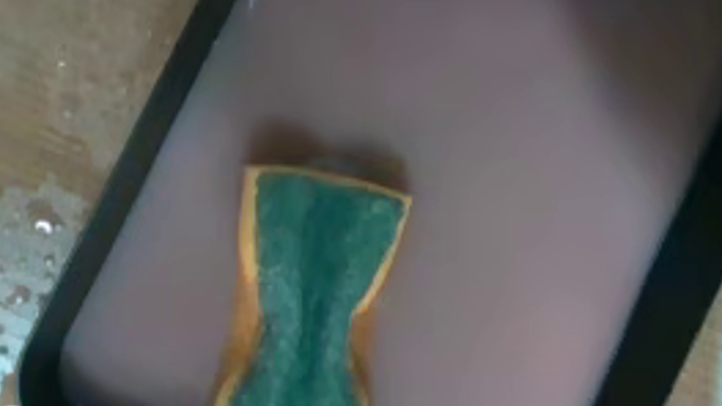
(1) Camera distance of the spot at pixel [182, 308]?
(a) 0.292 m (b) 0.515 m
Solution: (a) 0.292 m
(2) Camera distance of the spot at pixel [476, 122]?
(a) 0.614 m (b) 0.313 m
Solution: (b) 0.313 m
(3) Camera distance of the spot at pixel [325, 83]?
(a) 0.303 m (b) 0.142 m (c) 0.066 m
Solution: (a) 0.303 m
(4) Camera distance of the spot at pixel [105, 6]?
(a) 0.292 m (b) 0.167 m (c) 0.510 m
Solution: (a) 0.292 m
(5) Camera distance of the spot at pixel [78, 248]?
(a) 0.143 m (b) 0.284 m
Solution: (b) 0.284 m
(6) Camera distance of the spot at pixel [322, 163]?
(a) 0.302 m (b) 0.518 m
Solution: (a) 0.302 m
